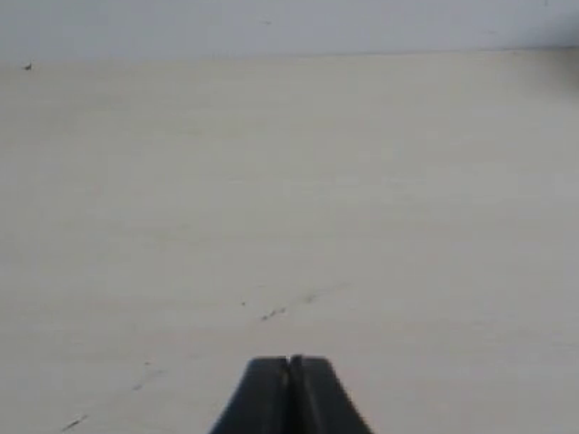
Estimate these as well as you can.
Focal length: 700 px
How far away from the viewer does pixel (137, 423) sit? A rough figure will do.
about 13 in
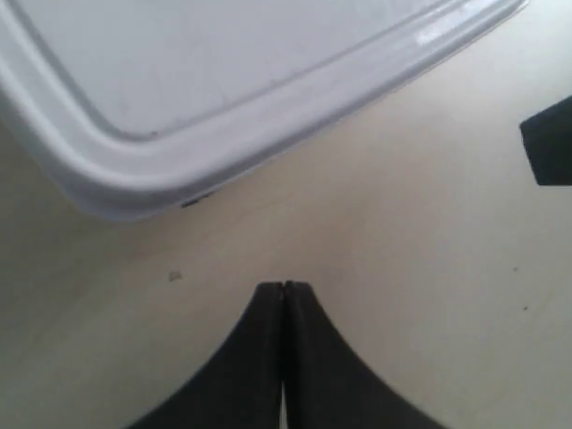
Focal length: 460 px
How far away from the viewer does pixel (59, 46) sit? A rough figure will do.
about 4 in
